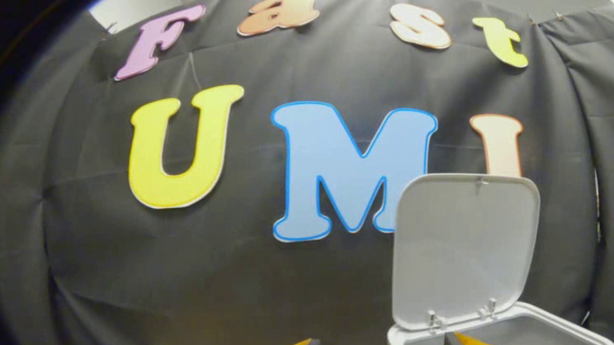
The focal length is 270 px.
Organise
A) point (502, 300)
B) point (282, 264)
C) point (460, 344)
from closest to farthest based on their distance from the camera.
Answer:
point (460, 344) → point (502, 300) → point (282, 264)

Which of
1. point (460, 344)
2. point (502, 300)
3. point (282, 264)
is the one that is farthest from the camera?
point (282, 264)

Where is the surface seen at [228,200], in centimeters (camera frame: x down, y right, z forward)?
(6.2, -17.7, 57.1)

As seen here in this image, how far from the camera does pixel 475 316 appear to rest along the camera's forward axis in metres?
0.236

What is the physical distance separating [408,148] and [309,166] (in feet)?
0.765

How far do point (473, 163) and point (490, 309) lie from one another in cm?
45.1

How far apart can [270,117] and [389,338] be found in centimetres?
55.2

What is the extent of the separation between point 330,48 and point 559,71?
0.821 metres

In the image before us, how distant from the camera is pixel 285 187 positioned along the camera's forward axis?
572 mm

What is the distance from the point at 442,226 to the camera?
25.1 centimetres

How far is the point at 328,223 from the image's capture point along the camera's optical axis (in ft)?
1.809

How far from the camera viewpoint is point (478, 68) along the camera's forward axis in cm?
64.0

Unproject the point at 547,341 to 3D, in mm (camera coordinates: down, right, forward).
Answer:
(221, 282, 151)

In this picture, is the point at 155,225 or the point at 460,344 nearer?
the point at 460,344

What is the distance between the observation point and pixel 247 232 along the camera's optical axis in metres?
0.554

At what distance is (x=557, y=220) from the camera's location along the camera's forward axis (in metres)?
0.463

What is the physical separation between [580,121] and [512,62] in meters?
0.345

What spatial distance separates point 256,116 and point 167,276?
1.554 feet

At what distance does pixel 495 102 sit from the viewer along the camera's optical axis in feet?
1.992

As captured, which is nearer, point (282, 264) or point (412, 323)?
point (412, 323)

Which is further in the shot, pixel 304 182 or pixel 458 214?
pixel 304 182

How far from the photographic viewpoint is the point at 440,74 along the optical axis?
0.633 m

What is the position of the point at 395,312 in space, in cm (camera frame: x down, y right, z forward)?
(18.0, 9.6, 24.8)
